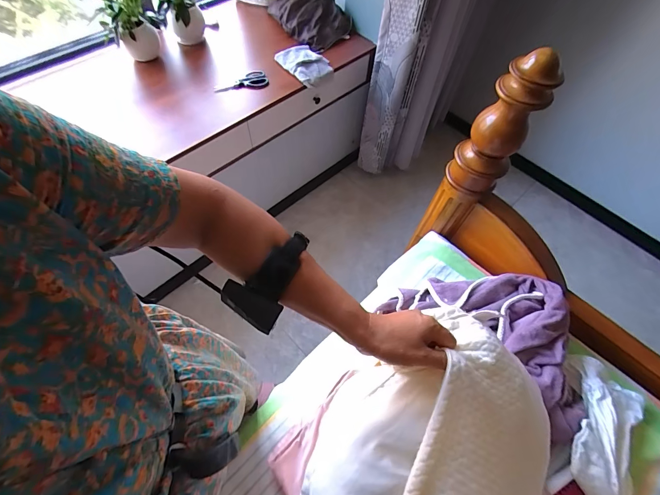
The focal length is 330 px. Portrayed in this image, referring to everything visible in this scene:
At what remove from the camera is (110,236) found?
257 millimetres

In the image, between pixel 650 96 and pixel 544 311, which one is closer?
pixel 544 311

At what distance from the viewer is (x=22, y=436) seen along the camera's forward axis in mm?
183

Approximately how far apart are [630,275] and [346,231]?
144.8 cm

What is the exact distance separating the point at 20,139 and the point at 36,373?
0.14 metres

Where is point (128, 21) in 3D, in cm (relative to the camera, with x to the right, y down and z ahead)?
(-67.7, -75.9, 106.7)

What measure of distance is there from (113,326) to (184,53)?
1.32 m

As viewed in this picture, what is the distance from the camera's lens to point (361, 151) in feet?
5.36

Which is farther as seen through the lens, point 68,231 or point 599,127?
point 599,127

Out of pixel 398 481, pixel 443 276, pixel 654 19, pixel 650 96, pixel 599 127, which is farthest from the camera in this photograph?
pixel 599 127

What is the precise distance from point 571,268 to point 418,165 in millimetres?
945

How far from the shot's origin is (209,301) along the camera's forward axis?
1408 millimetres

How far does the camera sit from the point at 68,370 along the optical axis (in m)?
0.22

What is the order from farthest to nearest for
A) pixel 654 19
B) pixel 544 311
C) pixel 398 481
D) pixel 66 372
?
pixel 654 19, pixel 544 311, pixel 398 481, pixel 66 372

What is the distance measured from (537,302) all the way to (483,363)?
44.1 centimetres

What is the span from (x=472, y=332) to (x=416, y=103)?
4.232 feet

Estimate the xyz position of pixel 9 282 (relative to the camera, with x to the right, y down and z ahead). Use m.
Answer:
(-0.182, 0.020, 0.184)

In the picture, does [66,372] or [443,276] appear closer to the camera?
[66,372]

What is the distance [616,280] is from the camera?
5.500ft

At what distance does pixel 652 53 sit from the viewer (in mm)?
1486

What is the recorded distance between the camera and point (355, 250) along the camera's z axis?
5.036 feet

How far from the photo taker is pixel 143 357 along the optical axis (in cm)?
27.2

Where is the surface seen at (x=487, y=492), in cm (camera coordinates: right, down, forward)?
(17.6, 27.3, 37.6)
